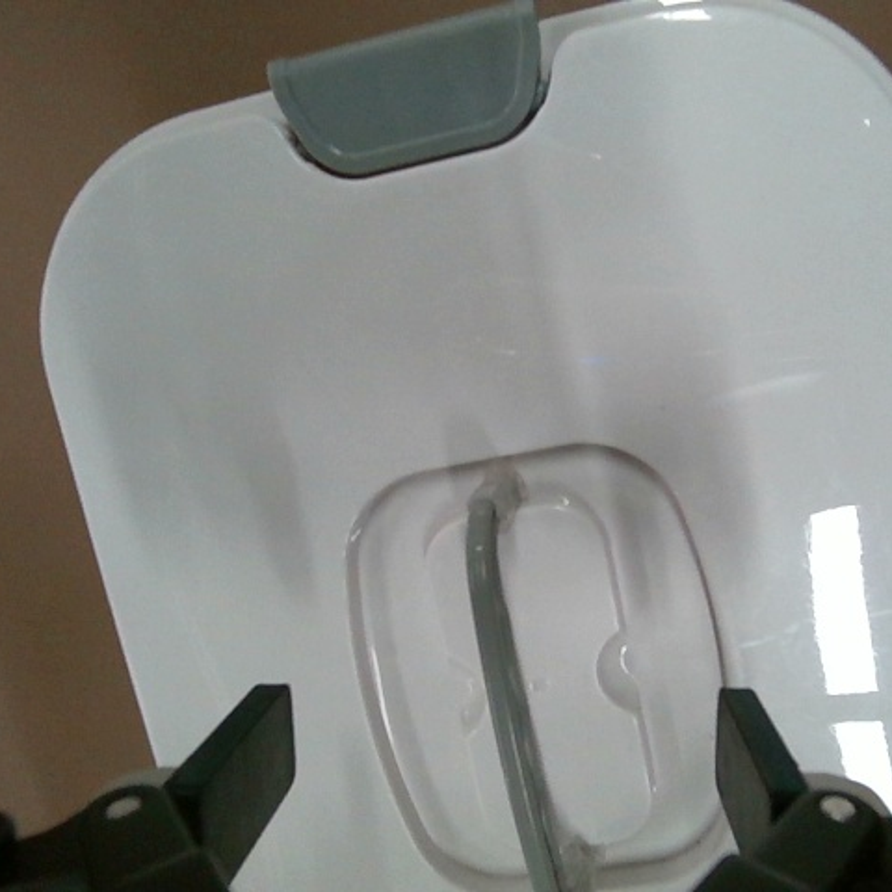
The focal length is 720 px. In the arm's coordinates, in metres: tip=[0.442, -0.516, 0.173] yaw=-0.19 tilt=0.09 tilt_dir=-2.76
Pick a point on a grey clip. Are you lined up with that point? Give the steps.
Grey clip: at (404, 84)
Going straight down, the gripper lands at: (519, 673)
Error right in the image ≈ -0.023 m
Error up in the image ≈ 0.147 m
Image right, in the arm's axes = (cos(yaw), sin(yaw)) = (cos(-0.19), sin(-0.19)) = (0.982, -0.189)
Image up, in the arm's axes = (-sin(yaw), cos(yaw)) = (0.189, 0.982)
Move = error right * image right + error up * image up = -0.023 * (0.982, -0.189) + 0.147 * (0.189, 0.982) = (0.005, 0.149) m
Goal = tip + move = (0.442, -0.516) + (0.005, 0.149) = (0.447, -0.367) m
Distance to move = sqrt(0.005^2 + 0.149^2) = 0.149 m
Lined up (within 0.02 m)? 0.149 >= 0.02, so no
